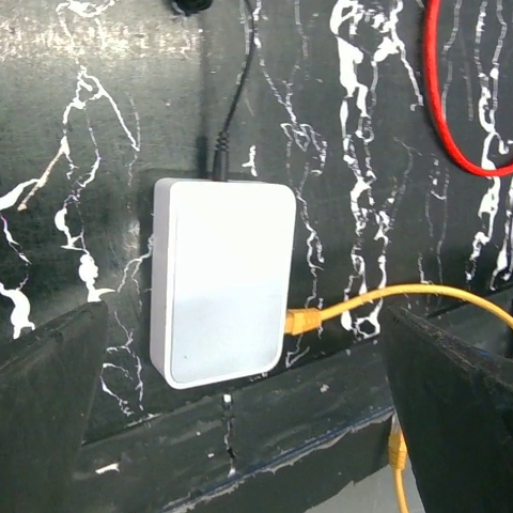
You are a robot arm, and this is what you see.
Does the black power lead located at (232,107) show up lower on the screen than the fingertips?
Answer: No.
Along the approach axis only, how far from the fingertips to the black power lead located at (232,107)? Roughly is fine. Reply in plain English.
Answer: Counting only the direction the gripper points, the black power lead located at (232,107) is ahead of the jaw tips by 0.13m.
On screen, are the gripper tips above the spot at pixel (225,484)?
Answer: Yes.
